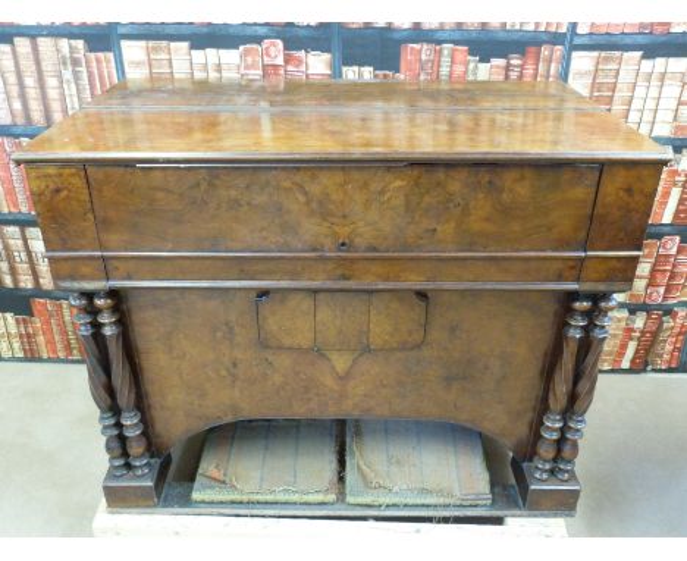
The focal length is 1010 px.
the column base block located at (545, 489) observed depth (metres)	2.033
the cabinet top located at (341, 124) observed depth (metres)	1.875
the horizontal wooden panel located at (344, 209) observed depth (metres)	1.765
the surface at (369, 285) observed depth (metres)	1.825
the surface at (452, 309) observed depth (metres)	1.897
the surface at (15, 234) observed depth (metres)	2.520
